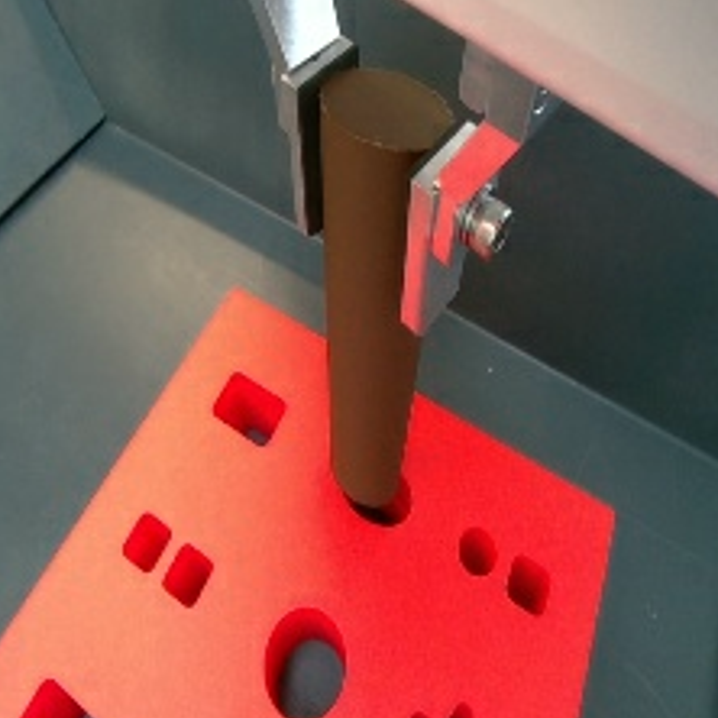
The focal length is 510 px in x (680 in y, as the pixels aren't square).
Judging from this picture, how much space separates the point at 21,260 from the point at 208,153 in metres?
0.16

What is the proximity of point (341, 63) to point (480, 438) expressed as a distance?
6.78 inches

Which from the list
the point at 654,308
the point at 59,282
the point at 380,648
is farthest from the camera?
the point at 59,282

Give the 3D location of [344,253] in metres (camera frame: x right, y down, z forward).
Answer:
(-0.004, -0.023, 0.145)

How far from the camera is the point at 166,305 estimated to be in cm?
36.1

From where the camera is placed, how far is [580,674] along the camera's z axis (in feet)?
0.71

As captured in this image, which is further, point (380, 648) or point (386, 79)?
point (380, 648)

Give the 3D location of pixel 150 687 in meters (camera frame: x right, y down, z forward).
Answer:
(-0.088, 0.104, 0.210)

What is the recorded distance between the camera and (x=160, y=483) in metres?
0.25

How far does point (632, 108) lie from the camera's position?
0.07 metres

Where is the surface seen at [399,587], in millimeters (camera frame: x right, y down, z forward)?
(18, 78, 231)

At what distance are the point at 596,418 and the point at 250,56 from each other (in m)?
0.29

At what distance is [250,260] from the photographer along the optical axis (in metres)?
0.38

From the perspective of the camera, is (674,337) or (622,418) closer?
(674,337)

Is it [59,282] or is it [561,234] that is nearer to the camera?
[561,234]

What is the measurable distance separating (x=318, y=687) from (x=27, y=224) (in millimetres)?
349

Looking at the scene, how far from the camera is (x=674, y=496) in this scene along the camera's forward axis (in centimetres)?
30.6

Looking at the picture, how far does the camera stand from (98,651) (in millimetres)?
215

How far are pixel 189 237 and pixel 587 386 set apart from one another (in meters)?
0.30

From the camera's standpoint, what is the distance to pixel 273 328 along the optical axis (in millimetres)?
292

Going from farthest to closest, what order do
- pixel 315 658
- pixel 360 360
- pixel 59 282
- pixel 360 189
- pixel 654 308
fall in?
pixel 59 282 → pixel 654 308 → pixel 315 658 → pixel 360 360 → pixel 360 189

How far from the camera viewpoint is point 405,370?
7.04 inches

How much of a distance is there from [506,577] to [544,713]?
0.04 metres
